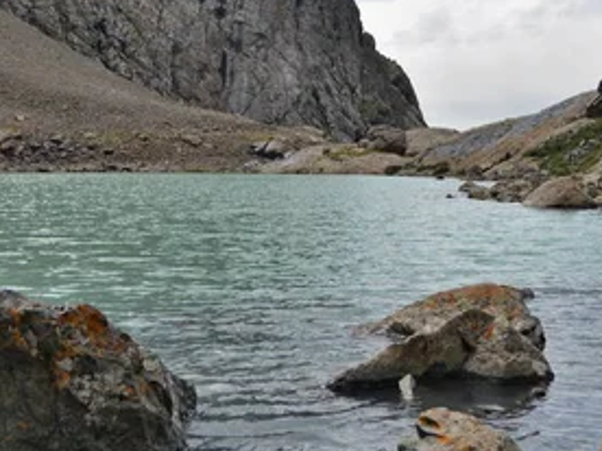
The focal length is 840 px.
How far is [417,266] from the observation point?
3512 cm

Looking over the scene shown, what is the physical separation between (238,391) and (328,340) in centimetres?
484

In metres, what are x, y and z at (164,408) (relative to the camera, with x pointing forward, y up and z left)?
(12.99, -2.71, 2.02)

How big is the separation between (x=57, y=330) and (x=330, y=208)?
2339 inches

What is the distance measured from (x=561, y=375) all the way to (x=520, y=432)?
4.13 metres

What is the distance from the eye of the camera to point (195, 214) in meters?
60.1

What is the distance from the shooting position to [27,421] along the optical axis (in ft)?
39.1

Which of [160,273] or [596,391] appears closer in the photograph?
[596,391]

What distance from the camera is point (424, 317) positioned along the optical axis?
69.4ft

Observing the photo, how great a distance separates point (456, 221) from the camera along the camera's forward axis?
5871 centimetres

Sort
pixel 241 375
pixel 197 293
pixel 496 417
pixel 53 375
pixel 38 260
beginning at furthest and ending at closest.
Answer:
pixel 38 260, pixel 197 293, pixel 241 375, pixel 496 417, pixel 53 375

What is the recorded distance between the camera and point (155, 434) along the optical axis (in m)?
12.5

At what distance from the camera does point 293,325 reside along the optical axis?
22565 mm

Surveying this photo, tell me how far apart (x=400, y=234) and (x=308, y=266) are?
627 inches

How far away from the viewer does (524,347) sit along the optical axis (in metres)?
17.6

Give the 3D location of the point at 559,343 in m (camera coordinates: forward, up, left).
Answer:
(20.74, -2.87, -6.35)

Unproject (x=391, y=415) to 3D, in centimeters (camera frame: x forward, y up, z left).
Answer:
(1488, -326, -158)

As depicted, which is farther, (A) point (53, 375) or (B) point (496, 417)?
(B) point (496, 417)

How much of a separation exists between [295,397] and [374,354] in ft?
8.06

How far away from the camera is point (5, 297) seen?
12553 millimetres

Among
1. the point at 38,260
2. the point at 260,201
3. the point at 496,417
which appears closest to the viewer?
the point at 496,417

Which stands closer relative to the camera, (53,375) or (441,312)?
(53,375)

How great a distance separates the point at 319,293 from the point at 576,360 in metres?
10.7
